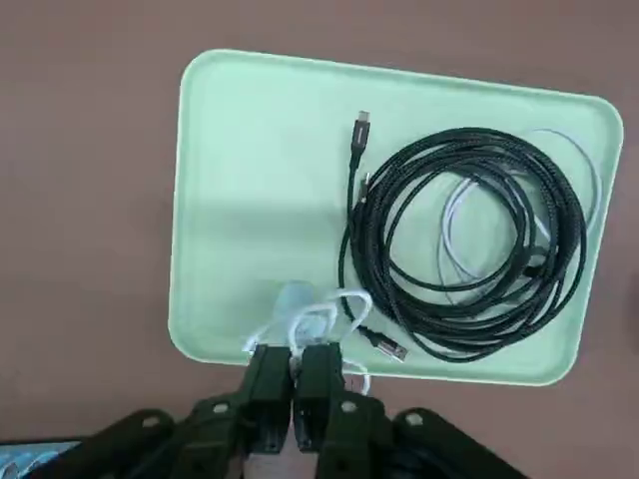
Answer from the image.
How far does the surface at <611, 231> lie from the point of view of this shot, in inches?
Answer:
14.0 in
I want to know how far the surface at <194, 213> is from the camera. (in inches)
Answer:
13.1 in
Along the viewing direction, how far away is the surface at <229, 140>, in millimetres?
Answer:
325 mm
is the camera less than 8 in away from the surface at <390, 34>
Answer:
No
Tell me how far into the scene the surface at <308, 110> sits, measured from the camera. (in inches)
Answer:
12.8 in
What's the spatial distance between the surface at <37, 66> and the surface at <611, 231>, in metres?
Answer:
0.518 m
